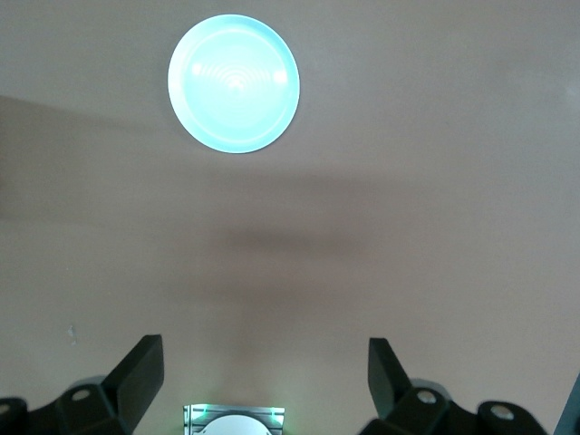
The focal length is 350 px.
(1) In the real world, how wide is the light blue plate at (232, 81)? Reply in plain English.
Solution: Maybe 0.190 m.
